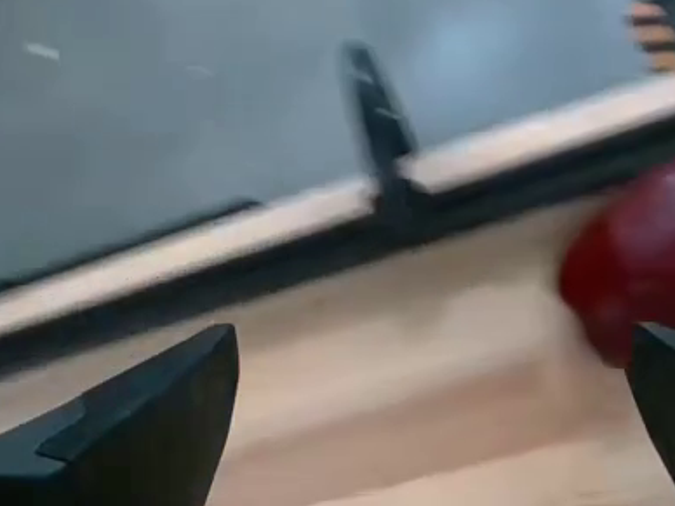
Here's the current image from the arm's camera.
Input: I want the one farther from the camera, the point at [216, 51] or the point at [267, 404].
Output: the point at [216, 51]
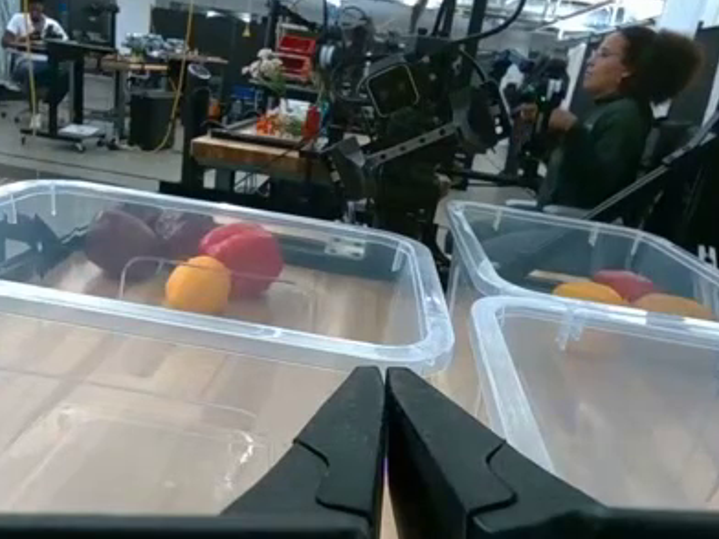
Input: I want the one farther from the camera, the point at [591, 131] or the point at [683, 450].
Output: the point at [591, 131]
